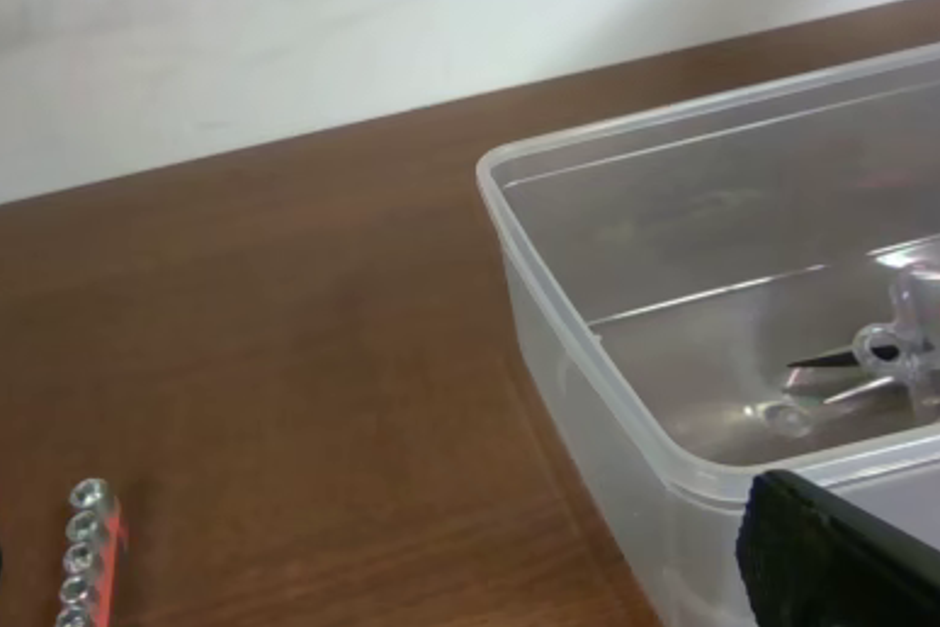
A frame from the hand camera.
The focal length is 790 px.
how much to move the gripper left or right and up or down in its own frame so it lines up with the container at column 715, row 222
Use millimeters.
To line the gripper up with the container at column 715, row 222 in its own frame, it should move 154 millimetres to the right and 78 millimetres down.
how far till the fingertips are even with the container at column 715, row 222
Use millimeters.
The container at column 715, row 222 is 251 millimetres ahead.
